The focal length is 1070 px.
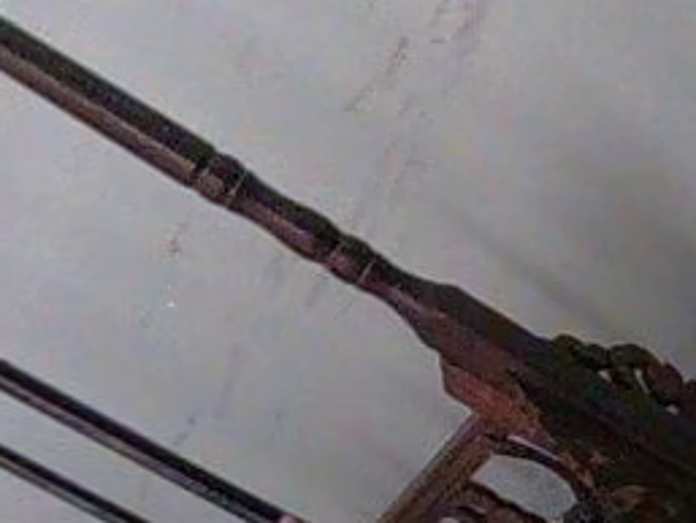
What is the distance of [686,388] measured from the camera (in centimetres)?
32.7

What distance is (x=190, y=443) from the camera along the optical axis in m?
0.55

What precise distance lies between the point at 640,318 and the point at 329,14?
0.17m

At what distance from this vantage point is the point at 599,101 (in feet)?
1.20

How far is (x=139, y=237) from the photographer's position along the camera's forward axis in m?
0.47

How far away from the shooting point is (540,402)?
288 mm

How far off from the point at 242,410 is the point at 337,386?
0.05m

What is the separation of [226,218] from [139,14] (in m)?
0.09

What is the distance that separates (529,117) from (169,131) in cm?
14.2

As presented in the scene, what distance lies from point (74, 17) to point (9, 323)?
175 mm

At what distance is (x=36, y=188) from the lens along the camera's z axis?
46.8 centimetres

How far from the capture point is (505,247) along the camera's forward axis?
0.42 metres

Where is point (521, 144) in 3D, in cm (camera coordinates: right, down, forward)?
(6.3, -4.2, 38.6)

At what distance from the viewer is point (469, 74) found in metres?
0.38

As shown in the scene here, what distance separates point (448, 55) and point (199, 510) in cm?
30.6

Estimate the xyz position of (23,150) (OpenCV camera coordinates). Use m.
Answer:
(-0.128, -0.044, 0.457)

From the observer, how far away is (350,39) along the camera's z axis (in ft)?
1.25

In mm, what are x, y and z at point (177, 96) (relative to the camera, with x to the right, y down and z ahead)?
(-62, -61, 417)
